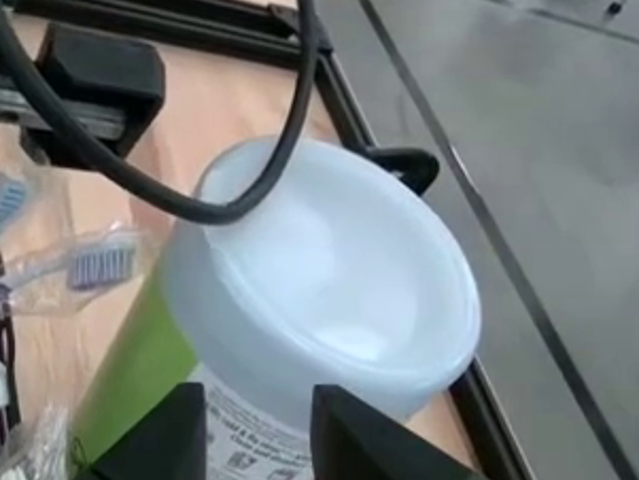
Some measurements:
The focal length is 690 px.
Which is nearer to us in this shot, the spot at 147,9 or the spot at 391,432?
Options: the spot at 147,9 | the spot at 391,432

the spot at 391,432

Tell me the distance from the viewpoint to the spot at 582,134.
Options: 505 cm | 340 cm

340 cm

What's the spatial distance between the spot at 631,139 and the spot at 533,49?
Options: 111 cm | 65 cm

65 cm

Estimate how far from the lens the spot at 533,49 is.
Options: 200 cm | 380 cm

380 cm

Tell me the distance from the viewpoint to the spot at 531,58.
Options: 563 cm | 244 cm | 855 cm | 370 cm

370 cm

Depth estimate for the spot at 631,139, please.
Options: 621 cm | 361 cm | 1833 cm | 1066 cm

361 cm

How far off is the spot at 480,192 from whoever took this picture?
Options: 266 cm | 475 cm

266 cm

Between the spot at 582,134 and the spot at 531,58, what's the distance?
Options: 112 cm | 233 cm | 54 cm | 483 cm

54 cm

